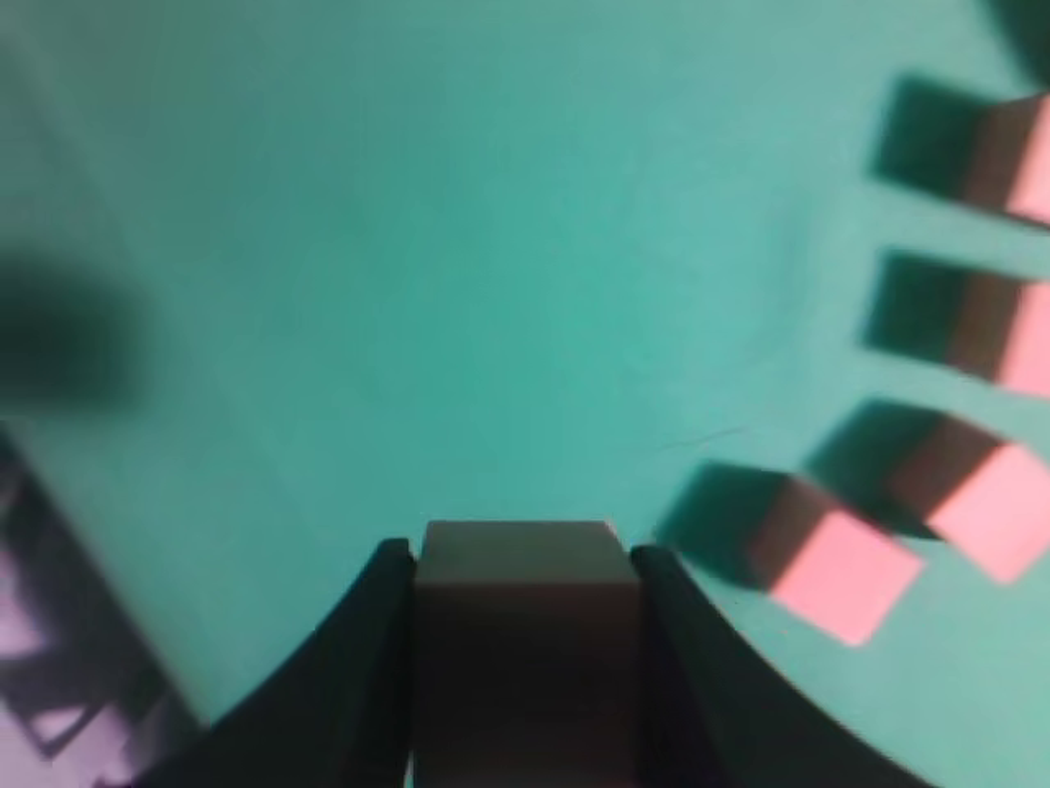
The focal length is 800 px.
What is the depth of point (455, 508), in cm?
24.3
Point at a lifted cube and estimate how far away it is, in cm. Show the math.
Pixel: (522, 632)
Opposite edges: (412, 654), (640, 654)
Apparent span = 640 - 412 = 228 px
Physical span ≈ 3.0 cm
Distance from the camera = focal length * physical span / apparent span = 800 * 3.0 / 228 = 10.5 cm
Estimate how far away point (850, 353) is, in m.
0.24
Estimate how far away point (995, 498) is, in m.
0.21
